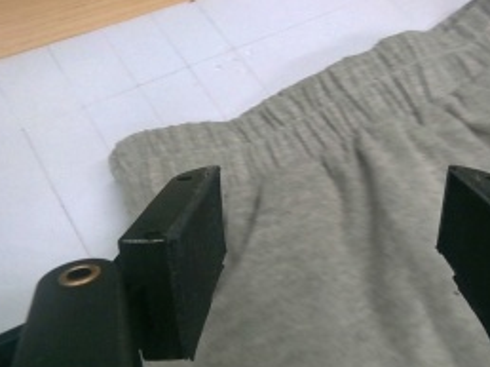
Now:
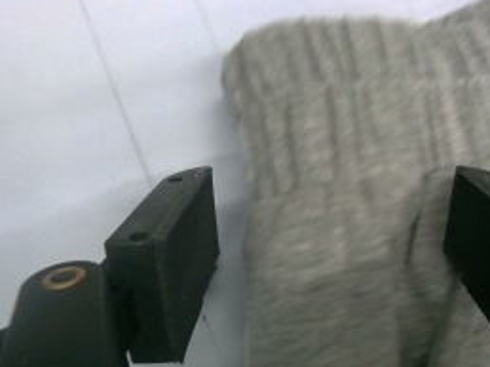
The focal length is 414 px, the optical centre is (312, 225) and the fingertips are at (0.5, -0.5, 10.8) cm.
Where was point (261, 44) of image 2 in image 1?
[124, 145]
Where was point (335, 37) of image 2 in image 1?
[163, 135]
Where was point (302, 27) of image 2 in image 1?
[147, 134]
